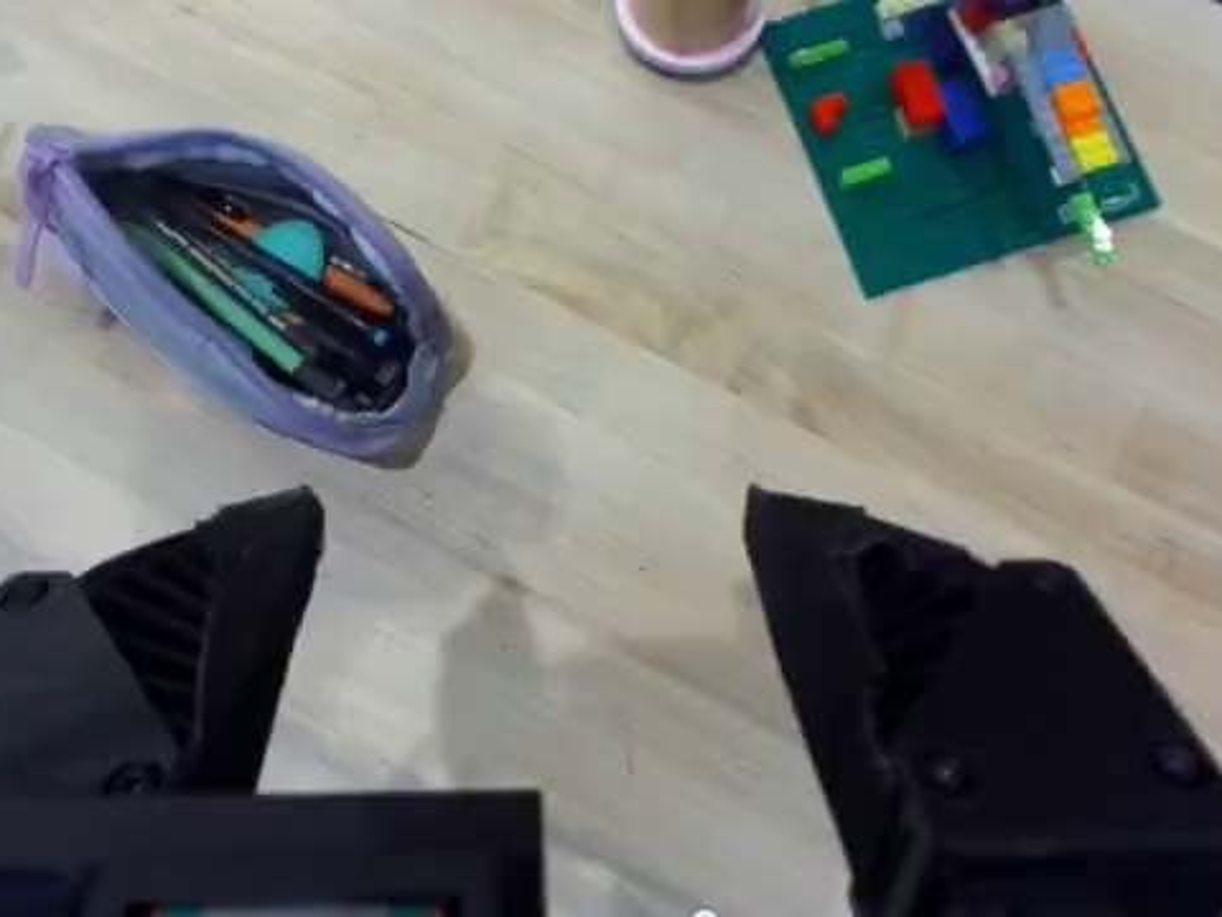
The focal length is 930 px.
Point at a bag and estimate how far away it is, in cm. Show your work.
Location: (215, 156)
Opposite edges: (29, 140), (439, 386)
Size in the image = √((439 − 29)² + (386 − 140)²) = 478 px
Actual size ≈ 20.2 cm
Distance from the camera = focal length × actual size ÷ size in the image = 930 × 20.2 ÷ 478 = 39.3 cm
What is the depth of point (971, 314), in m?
0.465
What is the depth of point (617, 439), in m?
0.456
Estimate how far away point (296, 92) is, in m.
0.495
